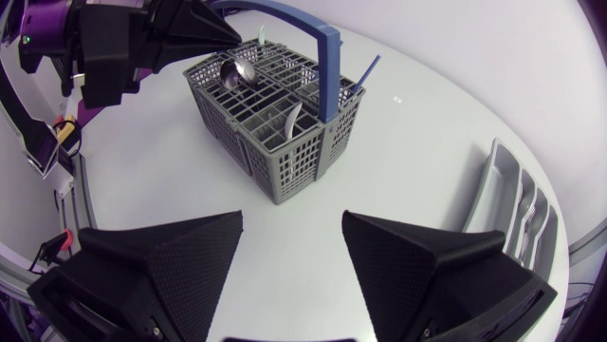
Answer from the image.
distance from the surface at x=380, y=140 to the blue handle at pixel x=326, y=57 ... 0.237 metres
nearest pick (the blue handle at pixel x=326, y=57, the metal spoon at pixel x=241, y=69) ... The blue handle
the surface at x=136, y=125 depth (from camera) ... 0.380 metres
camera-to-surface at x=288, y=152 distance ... 0.202 metres
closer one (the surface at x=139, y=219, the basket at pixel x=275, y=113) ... The basket at pixel x=275, y=113
